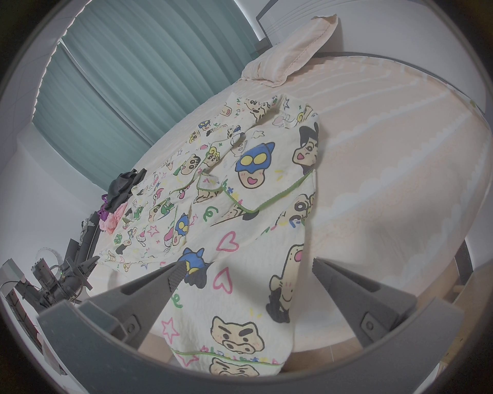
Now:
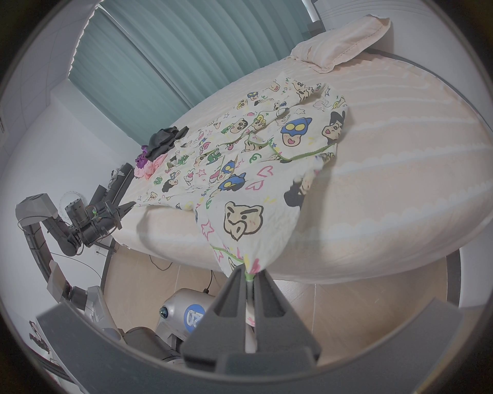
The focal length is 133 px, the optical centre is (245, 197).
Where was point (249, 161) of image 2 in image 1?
[203, 218]
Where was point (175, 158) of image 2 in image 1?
[130, 210]
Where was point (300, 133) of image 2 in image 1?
[262, 166]
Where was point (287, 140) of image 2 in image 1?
[247, 179]
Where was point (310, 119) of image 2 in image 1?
[272, 144]
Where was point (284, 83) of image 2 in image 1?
[235, 105]
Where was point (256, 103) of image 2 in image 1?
[208, 133]
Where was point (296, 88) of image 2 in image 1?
[249, 107]
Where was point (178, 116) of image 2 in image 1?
[140, 155]
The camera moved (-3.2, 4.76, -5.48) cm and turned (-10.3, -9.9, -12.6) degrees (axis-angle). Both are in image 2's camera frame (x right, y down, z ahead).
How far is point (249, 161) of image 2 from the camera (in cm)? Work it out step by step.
In image 1: (203, 218)
Lens distortion: small
Corrected for the turn = (203, 218) rotated by (10.3, 9.9, 12.6) degrees = (226, 187)
Parallax in y = 187 - 161 = 26 px
Pixels from centre = 187 - 197 = -10 px
Depth = (focal length * move down - pixels from centre * move ahead) / parallax = (133 * 4.76 - (-10) * (-5.48)) / 26 = (633.08 - 54.8) / 26 = 578.28 / 26 = 22.2 cm
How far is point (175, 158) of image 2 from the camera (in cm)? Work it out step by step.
In image 1: (130, 210)
Lens distortion: too large to triangulate
Depth by eye ≈ 46.5 cm
